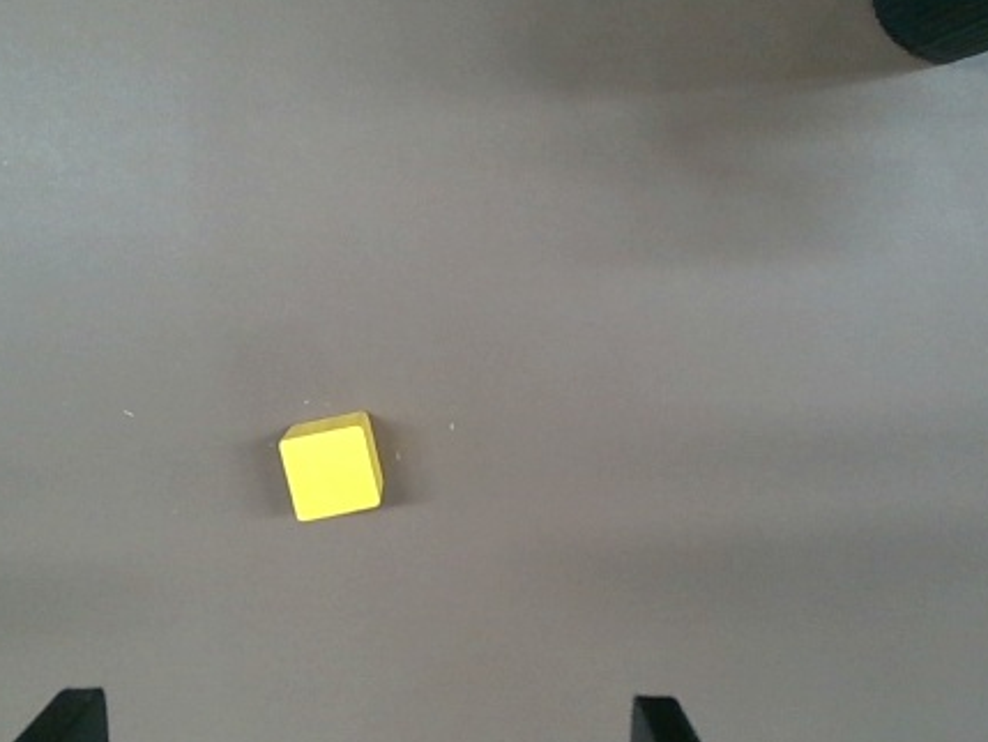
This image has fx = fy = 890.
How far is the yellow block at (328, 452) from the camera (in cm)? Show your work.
Real span: about 5.5 cm
Edges: (321, 419), (342, 511)
Span in pixels = sqrt((342 - 321)^2 + (511 - 419)^2) = 94 px
Distance = focal length * real span / span in pixels = 890 * 5.5 / 94 = 52.1 cm
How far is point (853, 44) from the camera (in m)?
0.52
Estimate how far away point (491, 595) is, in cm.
57.6
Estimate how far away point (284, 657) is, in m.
0.58
